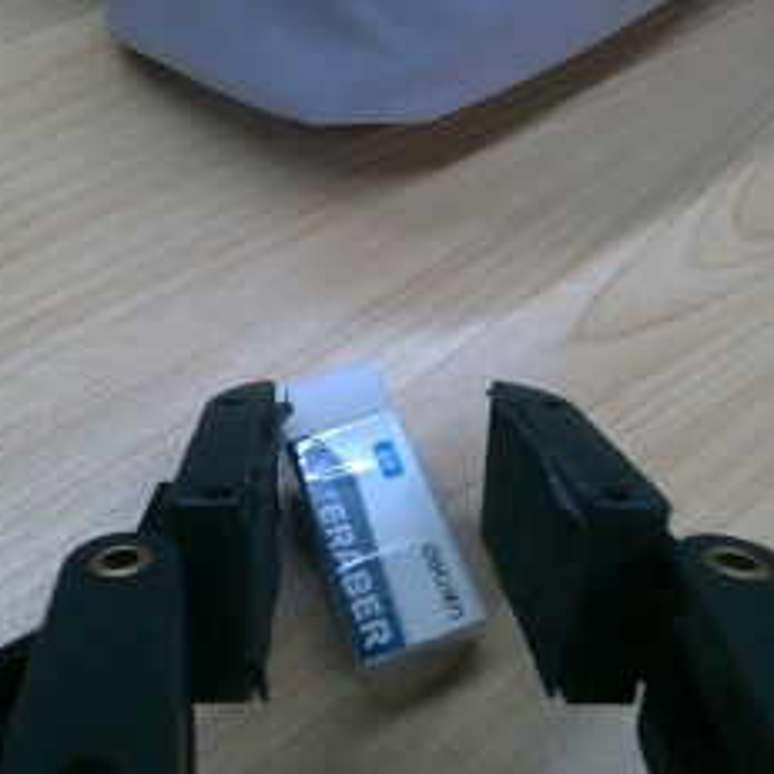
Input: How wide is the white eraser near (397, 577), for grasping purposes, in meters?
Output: approximately 0.014m
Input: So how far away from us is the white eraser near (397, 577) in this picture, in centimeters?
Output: approximately 9.0cm
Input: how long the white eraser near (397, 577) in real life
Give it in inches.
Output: approximately 1.5in
